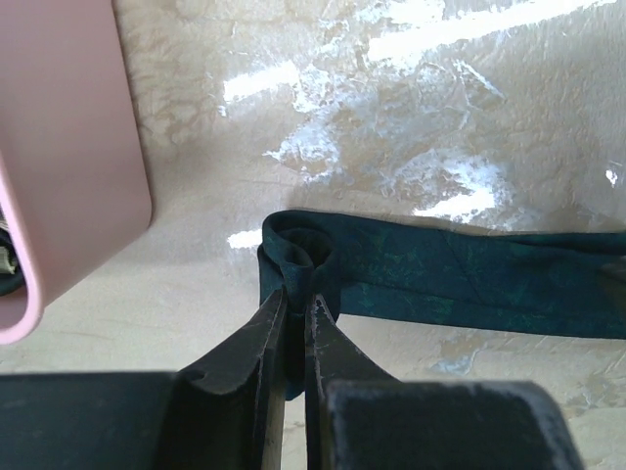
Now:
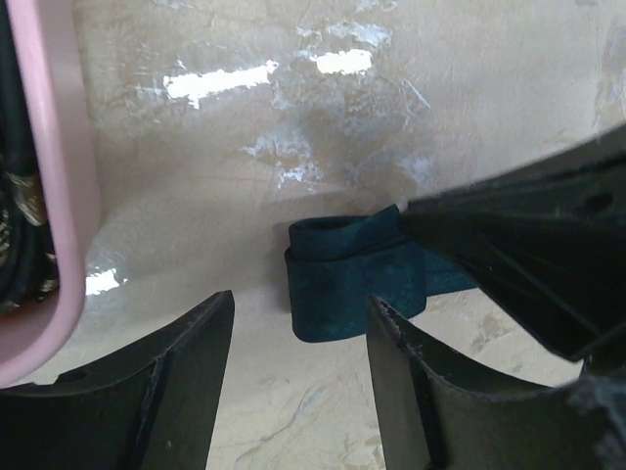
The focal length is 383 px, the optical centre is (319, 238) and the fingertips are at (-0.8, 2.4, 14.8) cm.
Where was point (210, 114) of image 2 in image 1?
[236, 120]
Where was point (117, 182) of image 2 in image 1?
[167, 182]
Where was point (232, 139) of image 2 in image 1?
[257, 144]
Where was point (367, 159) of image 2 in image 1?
[408, 164]
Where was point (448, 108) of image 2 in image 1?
[535, 96]
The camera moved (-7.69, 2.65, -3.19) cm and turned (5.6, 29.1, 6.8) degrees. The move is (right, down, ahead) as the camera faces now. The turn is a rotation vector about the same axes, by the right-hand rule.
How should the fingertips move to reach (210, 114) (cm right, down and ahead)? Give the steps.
In image 1: (236, 120)
Lens distortion: small
Without the rotation = (236, 120) rotated by (-5.6, -29.1, -6.8) degrees = (-28, 158)
Disparity in x = -28 − 210 = -238 px
Pixels from centre = -28 − 319 = -347 px
Depth = (focal length × move right − pixels from centre × move ahead) / disparity = (383 × (-7.69) − (-347) × (-3.19)) / (-238) = (-2945.27 − 1106.93) / (-238) = -4052.2 / (-238) = 17.0 cm
Right of the camera = (x − centre x) × depth / focal length = (210 − 319) × 17.0 / 383 = -4.8 cm
Down from the camera = (y − centre y) × depth / focal length = (114 − 238) × 17.0 / 383 = -5.5 cm
From the fingertips = (right, down, depth) − fingertips = (-4.8, -5.5, 17.0) − (-0.8, 2.4, 14.8) = (-4.0, -7.9, 2.2) cm
If I closed now, would that point be between the fingertips? no
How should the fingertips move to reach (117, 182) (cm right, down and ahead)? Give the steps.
In image 1: (167, 182)
Lens distortion: small
Without the rotation = (167, 182) rotated by (-5.6, -29.1, -6.8) degrees = (-153, 246)
Disparity in x = -153 − 117 = -270 px
Pixels from centre = -153 − 319 = -472 px
Depth = (focal length × move right − pixels from centre × move ahead) / disparity = (383 × (-7.69) − (-472) × (-3.19)) / (-270) = (-2945.27 − 1505.68) / (-270) = -4450.95 / (-270) = 16.5 cm
Right of the camera = (x − centre x) × depth / focal length = (117 − 319) × 16.5 / 383 = -8.7 cm
Down from the camera = (y − centre y) × depth / focal length = (182 − 238) × 16.5 / 383 = -2.4 cm
From the fingertips = (right, down, depth) − fingertips = (-8.7, -2.4, 16.5) − (-0.8, 2.4, 14.8) = (-7.9, -4.8, 1.7) cm
If I closed now, would that point be between the fingertips? no
